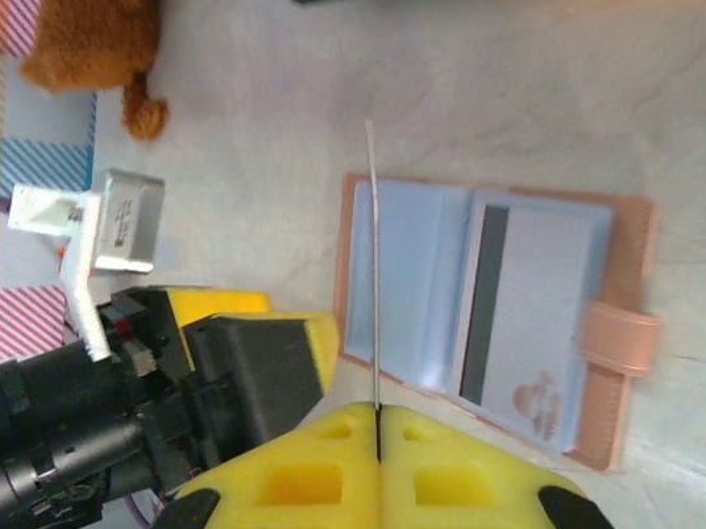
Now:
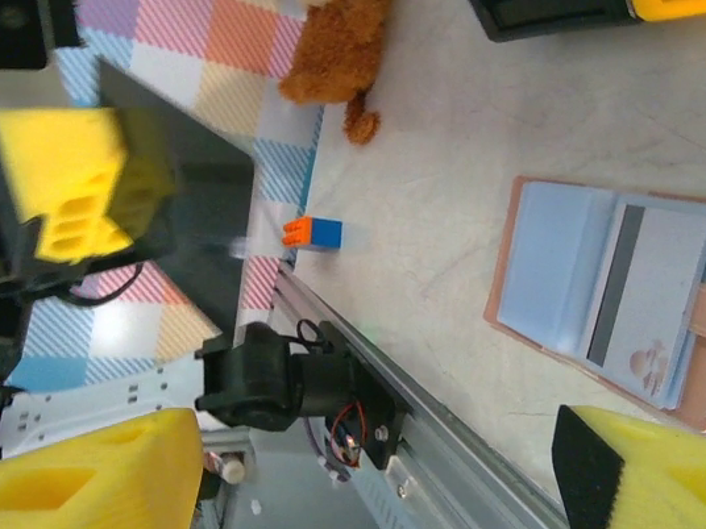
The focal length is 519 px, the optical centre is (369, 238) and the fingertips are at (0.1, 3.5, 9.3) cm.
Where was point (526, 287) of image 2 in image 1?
[374, 312]
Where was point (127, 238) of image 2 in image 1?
out of view
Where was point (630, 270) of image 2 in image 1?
[499, 286]
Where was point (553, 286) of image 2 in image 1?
[408, 309]
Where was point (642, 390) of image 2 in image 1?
[532, 432]
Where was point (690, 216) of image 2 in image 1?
[564, 217]
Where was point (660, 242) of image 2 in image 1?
[532, 251]
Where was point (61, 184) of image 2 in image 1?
out of view
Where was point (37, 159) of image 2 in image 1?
out of view
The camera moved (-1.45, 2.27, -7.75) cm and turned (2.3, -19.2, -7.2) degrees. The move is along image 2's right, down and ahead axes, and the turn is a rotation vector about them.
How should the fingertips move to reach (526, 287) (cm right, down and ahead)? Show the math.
Match in image 1: (374, 312)
Lens distortion: small
Without the rotation = (374, 312) rotated by (-2.3, 19.2, 7.2) degrees = (544, 350)
Disparity in y = 350 - 287 = 63 px
Pixels from centre = 350 - 238 = 112 px
Depth = (focal length · move down - pixels from centre · move ahead) / disparity = (519 · 2.27 - 112 · (-7.75)) / 63 = (1178.13 - (-868)) / 63 = 2046.13 / 63 = 32.5 cm
Right of the camera = (x - centre x) · depth / focal length = (526 - 369) · 32.5 / 519 = 9.8 cm
Down from the camera = (y - centre y) · depth / focal length = (287 - 238) · 32.5 / 519 = 3.1 cm
Offset = (right, down, depth) - fingertips = (9.8, 3.1, 32.5) - (0.1, 3.5, 9.3) = (9.7, -0.4, 23.2) cm
Is that point where the fingertips would close? no
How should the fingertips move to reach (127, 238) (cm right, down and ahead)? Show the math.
Match in image 1: out of view, so can't triangulate
Depth by eye ≈ 18.7 cm
Right of the camera = (x - centre x) · depth / focal length = (127 - 369) · 18.7 / 519 = -8.7 cm
Down from the camera = (y - centre y) · depth / focal length = (238 - 238) · 18.7 / 519 = 0.0 cm
Offset = (right, down, depth) - fingertips = (-8.7, 0.0, 18.7) - (0.1, 3.5, 9.3) = (-8.8, -3.5, 9.4) cm
Is that point where the fingertips would close? no
